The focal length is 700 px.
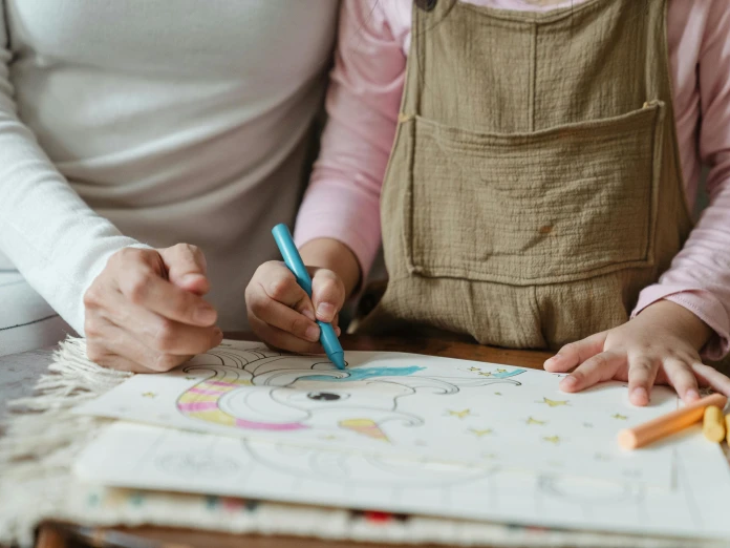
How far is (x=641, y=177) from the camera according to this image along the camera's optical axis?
667mm

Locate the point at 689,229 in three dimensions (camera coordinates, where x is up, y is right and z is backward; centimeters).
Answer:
(5, 34, -74)

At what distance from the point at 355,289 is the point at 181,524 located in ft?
1.62

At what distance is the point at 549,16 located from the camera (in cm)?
66

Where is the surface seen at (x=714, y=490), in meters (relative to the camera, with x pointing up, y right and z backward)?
(-0.12, 0.19, -0.38)

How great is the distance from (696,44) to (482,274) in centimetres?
29

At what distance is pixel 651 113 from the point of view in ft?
2.16

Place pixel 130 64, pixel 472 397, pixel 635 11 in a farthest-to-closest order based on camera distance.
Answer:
pixel 130 64 → pixel 635 11 → pixel 472 397

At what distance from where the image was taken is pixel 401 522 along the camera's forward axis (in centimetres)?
34

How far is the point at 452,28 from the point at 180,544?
56 cm

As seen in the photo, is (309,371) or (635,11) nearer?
(309,371)

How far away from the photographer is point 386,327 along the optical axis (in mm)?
765

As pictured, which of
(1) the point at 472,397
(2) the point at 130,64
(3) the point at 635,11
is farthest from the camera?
(2) the point at 130,64

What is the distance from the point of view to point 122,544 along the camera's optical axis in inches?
12.8

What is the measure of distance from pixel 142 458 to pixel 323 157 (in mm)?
527

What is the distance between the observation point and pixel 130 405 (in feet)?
1.46

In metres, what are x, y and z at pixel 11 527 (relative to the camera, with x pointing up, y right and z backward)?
(-0.12, -0.17, -0.33)

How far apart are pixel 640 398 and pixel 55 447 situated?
38cm

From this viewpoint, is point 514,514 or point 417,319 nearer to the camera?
point 514,514

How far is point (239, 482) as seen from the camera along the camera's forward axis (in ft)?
1.16

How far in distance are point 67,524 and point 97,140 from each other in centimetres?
57

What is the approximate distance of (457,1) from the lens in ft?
2.29

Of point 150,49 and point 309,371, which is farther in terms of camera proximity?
point 150,49
